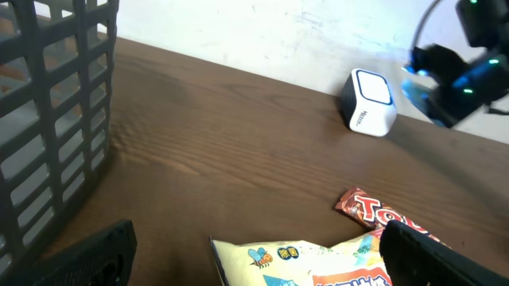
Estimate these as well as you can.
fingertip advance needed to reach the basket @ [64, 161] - 3.2 inches
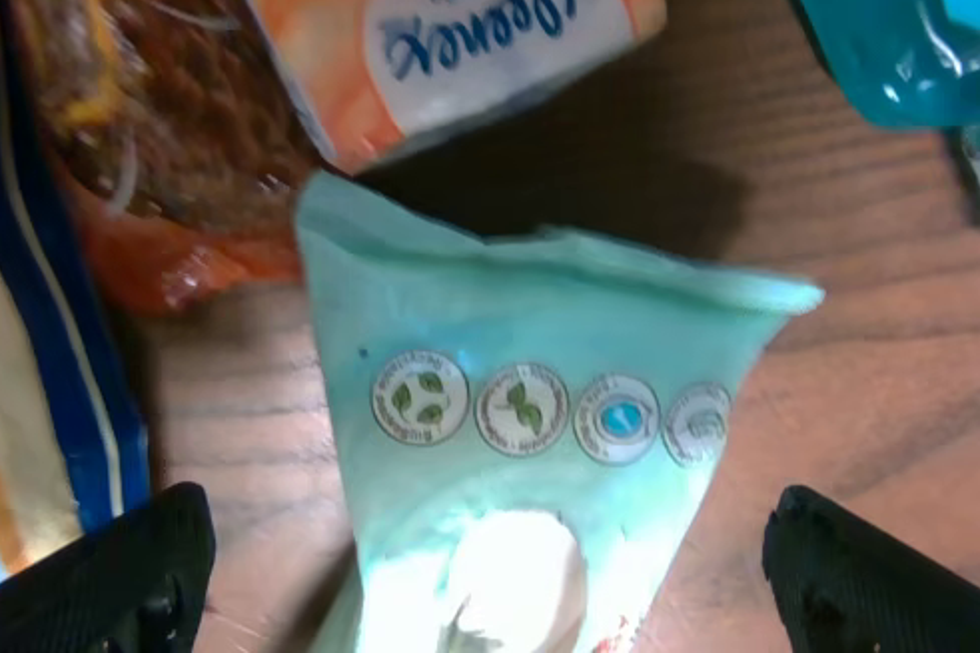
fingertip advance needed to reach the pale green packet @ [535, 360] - 0.4 inches
